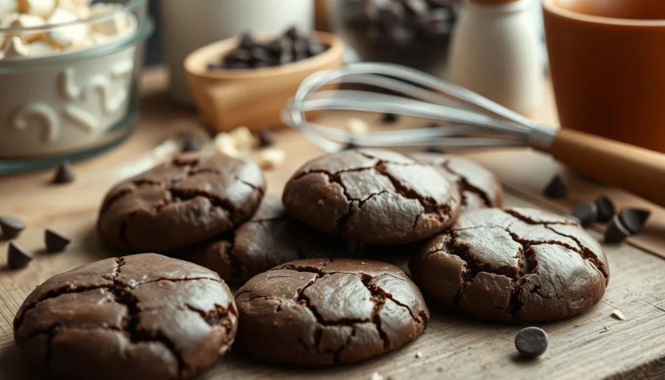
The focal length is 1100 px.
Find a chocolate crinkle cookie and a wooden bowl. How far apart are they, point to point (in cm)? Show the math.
Chocolate crinkle cookie: pixel (514, 266), depth ≈ 38.6 cm
Wooden bowl: pixel (252, 84), depth ≈ 54.1 cm
Gap in the image plane ≈ 13.0 cm
Depth gap = 54.1 − 38.6 = 15.5 cm
Distance = √(gap in the image plane² + depth gap²) = √(13.0² + 15.5²) = 20.2 cm
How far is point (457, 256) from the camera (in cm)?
39.2
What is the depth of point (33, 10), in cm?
48.2
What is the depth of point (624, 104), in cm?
46.2
